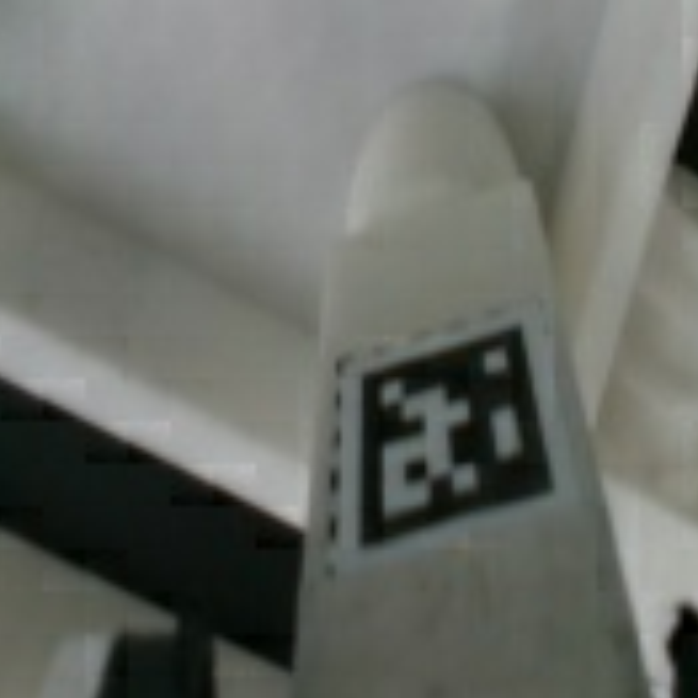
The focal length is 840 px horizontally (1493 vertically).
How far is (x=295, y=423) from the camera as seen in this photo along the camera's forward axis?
0.145m

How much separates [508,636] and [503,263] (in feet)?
0.135

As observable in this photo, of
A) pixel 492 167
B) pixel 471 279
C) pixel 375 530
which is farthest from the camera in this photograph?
pixel 492 167

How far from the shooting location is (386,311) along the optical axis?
0.110 meters

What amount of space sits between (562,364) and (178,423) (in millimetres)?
68

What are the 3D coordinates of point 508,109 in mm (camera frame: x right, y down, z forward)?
(28, -24, 145)

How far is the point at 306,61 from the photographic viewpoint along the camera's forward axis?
145 millimetres

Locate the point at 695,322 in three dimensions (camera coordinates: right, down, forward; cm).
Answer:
(5.6, -0.2, 13.5)

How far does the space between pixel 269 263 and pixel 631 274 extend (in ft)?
0.212

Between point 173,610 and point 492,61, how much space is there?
0.095 m

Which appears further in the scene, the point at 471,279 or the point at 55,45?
the point at 55,45

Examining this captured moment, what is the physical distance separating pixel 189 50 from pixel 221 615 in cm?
7.1

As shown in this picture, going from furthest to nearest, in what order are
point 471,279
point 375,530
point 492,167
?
point 492,167 > point 471,279 > point 375,530

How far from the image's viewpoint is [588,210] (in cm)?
13.2

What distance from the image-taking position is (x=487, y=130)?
0.140m

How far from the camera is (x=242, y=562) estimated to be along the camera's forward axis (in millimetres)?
179

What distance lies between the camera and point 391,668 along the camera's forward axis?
0.252 ft

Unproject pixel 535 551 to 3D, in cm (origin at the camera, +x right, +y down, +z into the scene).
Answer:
(1.8, 1.1, 8.0)

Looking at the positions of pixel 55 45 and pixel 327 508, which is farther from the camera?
pixel 55 45

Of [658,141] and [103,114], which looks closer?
[658,141]

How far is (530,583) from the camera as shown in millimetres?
78

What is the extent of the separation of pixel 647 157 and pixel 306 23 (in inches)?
2.29

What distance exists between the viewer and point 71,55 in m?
0.147
